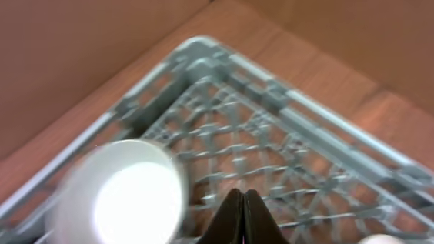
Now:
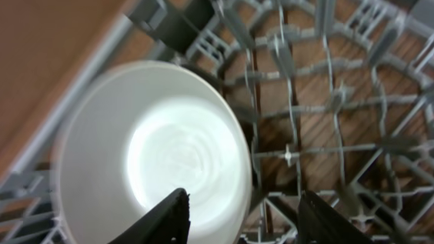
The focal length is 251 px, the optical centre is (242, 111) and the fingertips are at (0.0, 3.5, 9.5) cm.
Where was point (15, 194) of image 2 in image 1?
out of view
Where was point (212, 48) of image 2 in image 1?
[159, 136]
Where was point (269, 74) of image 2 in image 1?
[201, 152]
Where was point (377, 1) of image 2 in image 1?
[261, 112]
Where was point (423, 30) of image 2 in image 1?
[285, 128]
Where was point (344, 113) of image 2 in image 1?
[247, 178]
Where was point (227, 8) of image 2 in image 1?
[172, 110]
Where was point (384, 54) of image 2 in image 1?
[267, 141]
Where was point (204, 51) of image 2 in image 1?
[152, 137]
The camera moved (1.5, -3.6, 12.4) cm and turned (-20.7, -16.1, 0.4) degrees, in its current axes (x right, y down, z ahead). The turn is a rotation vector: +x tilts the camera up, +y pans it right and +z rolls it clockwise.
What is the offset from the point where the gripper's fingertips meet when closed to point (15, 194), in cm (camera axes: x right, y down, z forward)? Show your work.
Match in image 1: out of view, so can't triangulate
Depth by eye ≈ 21.4 cm
Right of the camera ≈ -19.7 cm
Down from the camera ≈ 7.2 cm
From the fingertips = (right, down, depth) - fingertips = (-19.7, 7.2, 21.4) - (0.0, 3.5, 9.5) = (-19.7, 3.7, 11.9) cm
Between the fingers? no
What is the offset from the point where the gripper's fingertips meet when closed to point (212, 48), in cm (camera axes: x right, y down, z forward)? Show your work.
Match in image 1: (159, 136)
Lens distortion: small, but there's too little parallax to triangulate reliably
Depth by eye ≈ 26.3 cm
Right of the camera = (x - centre x) · depth / focal length = (212 - 242) · 26.3 / 251 = -3.1 cm
Down from the camera = (y - centre y) · depth / focal length = (48 - 111) · 26.3 / 251 = -6.6 cm
From the fingertips = (right, down, depth) - fingertips = (-3.1, -6.6, 26.3) - (0.0, 3.5, 9.5) = (-3.1, -10.1, 16.8) cm
Between the fingers? no
